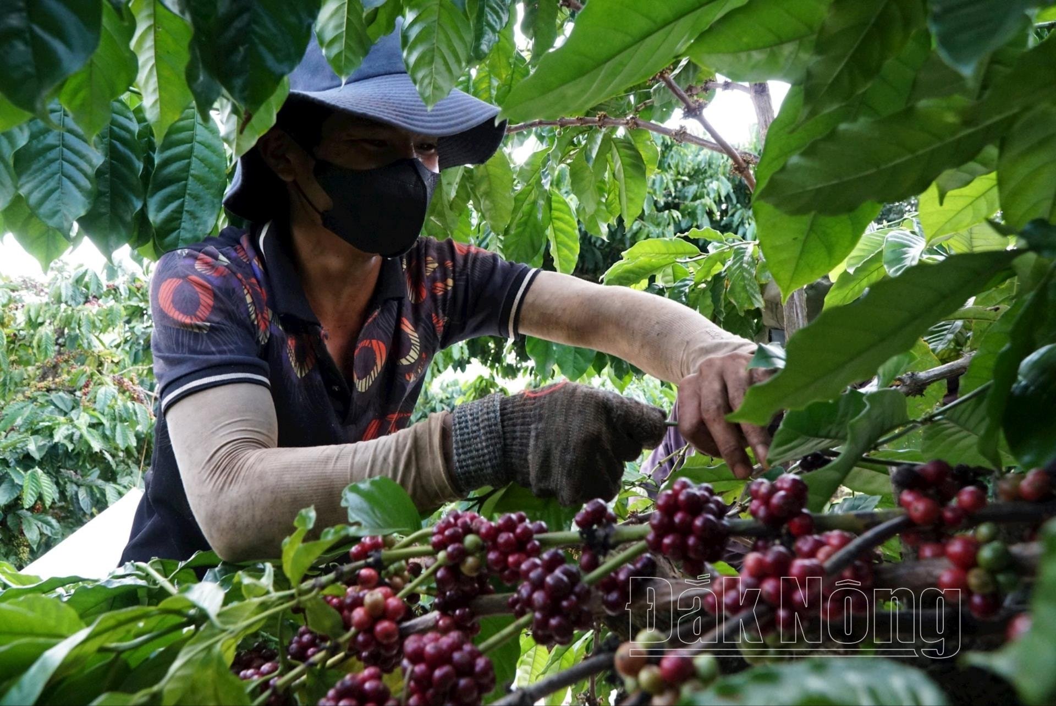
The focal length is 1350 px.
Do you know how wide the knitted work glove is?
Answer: 0.09 meters
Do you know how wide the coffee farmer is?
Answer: 0.50 meters
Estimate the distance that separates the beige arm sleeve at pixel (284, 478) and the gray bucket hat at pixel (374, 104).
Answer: 0.42 meters
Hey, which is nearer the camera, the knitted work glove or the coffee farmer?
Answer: the knitted work glove
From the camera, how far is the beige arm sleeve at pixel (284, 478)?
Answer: 1.12 meters
